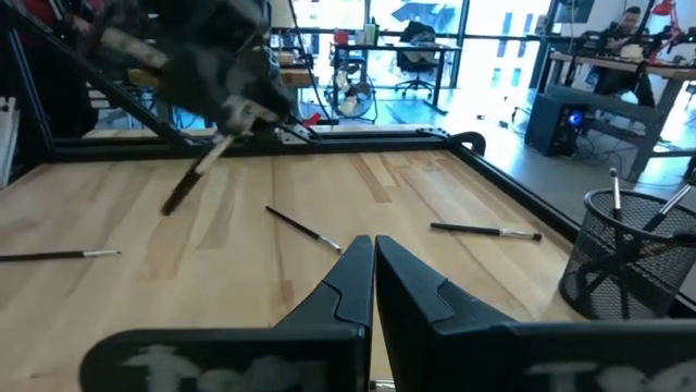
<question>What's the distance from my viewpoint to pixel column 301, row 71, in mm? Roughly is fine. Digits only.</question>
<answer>1567</answer>
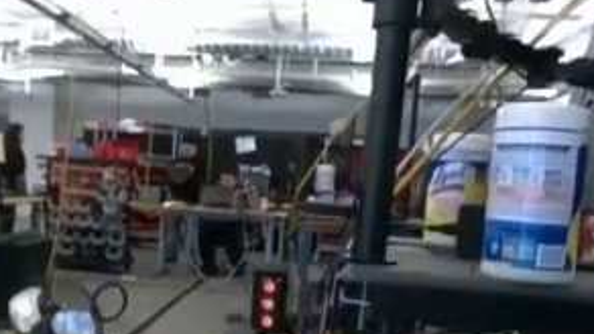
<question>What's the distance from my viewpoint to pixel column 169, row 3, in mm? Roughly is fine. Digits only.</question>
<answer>5431</answer>
